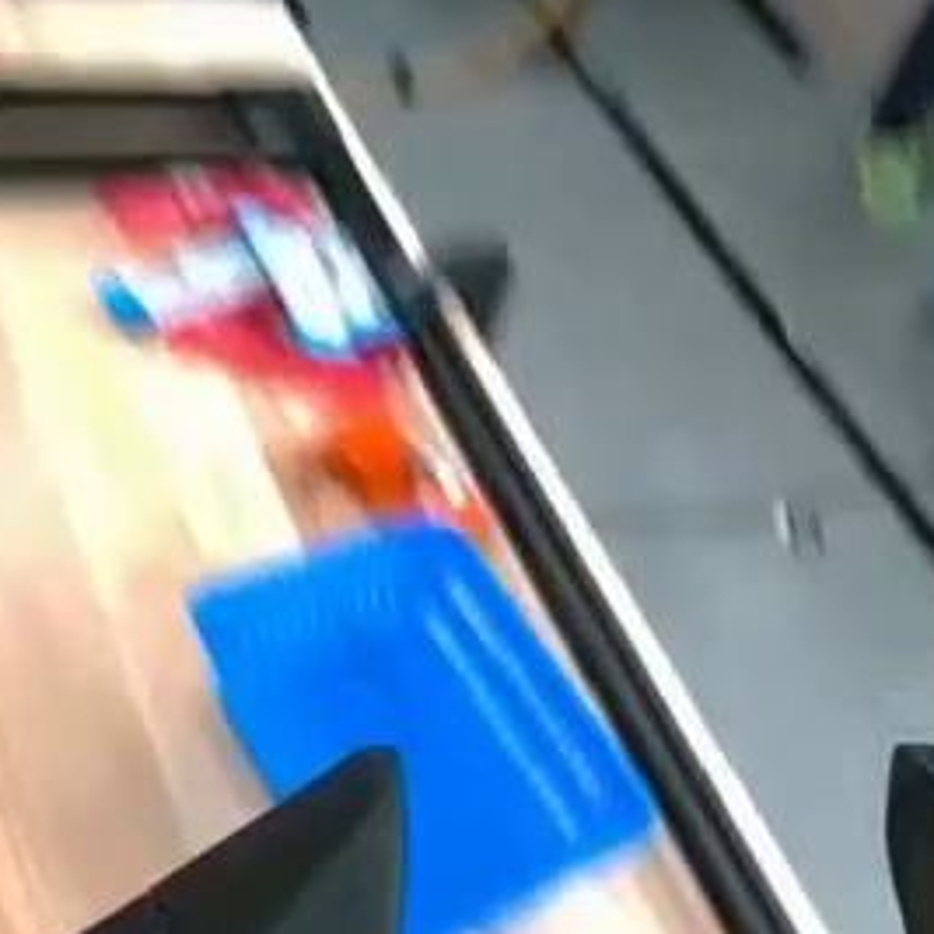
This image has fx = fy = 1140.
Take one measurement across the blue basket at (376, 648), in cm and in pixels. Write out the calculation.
Physical size ≈ 15.0 cm
Edge pixels: (297, 562), (535, 895)
Size in pixels = √((535 − 297)² + (895 − 562)²) = 409 px
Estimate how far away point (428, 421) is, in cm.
56.4
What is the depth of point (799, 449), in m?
2.046
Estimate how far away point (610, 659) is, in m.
0.503
